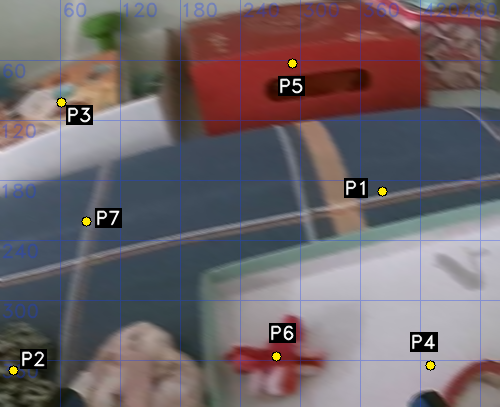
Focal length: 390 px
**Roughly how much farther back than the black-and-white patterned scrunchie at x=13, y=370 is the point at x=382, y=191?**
~11.6 cm

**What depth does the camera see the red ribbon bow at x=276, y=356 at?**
~20.6 cm

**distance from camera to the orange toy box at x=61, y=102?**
~52.7 cm

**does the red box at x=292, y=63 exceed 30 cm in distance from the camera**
Yes

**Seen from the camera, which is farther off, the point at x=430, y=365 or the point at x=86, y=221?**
The point at x=86, y=221

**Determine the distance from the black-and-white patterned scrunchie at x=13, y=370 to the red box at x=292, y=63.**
~47.1 cm

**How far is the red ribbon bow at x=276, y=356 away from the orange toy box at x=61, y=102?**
~50.4 cm

